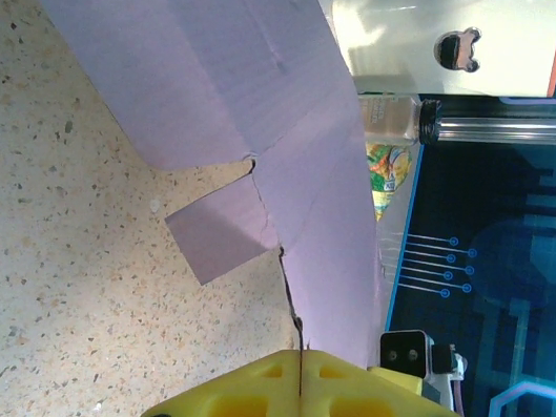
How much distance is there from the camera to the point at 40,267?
0.179 metres

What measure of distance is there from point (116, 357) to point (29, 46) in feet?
0.504

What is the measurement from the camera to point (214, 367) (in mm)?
298

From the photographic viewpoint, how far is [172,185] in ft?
0.798

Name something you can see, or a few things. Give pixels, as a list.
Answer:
- thin sheet (222, 66)

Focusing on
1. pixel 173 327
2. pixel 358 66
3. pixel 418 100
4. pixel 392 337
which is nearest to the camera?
pixel 173 327

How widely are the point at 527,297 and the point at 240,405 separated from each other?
0.842 m

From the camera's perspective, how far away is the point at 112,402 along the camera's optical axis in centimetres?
22.0

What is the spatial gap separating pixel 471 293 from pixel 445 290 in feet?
0.164

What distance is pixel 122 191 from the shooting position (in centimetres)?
21.2

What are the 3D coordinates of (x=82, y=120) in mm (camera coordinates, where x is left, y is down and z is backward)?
(88, -40, -189)

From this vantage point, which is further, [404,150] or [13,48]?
[404,150]

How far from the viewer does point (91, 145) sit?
0.195 meters

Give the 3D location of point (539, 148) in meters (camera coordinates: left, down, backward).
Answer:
(-0.541, -0.124, -0.823)

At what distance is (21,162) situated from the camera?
0.551ft

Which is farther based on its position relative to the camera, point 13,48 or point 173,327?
point 173,327

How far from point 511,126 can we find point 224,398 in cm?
93.6

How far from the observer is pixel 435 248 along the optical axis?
0.852m
